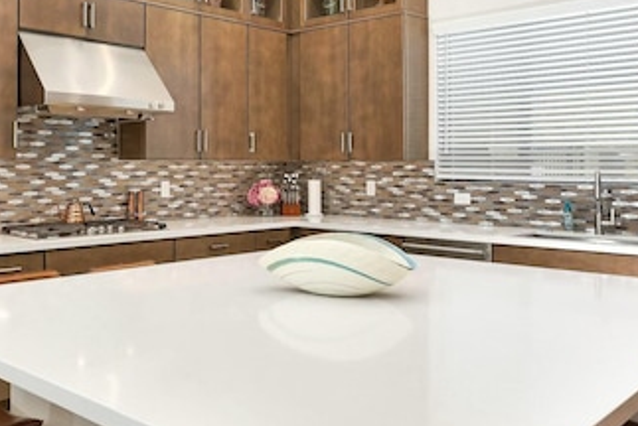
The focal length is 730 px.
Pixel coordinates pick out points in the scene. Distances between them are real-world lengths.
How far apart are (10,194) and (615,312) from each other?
10.7ft

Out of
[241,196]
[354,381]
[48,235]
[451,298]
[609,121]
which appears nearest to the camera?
[354,381]

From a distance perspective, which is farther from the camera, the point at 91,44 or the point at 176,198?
the point at 176,198

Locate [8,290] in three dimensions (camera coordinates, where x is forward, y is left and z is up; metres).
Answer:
(2.09, 0.91, -0.23)

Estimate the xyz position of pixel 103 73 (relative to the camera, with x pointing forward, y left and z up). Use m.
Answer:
(3.99, 1.22, 0.79)

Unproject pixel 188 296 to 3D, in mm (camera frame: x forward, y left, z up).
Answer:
(2038, 368, -234)

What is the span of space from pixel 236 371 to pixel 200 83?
3.68 m

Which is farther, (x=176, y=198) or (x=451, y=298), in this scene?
(x=176, y=198)

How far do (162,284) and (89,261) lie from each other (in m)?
1.61

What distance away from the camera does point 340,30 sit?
200 inches

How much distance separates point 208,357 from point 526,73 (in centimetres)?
378

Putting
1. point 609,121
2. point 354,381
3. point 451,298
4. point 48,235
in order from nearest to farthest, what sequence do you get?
point 354,381 < point 451,298 < point 48,235 < point 609,121

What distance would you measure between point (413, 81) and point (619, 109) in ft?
4.12

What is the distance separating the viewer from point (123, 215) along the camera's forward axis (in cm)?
463

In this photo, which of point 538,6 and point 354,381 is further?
point 538,6

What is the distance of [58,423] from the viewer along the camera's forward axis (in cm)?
189

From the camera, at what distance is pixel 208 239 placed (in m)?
4.38

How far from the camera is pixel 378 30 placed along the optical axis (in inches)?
193

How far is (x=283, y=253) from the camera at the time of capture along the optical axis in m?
2.15

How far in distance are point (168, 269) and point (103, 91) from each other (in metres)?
1.75

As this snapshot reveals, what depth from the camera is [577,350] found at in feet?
5.06

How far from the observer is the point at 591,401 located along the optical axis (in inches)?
47.5

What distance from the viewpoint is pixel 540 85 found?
4.63 metres
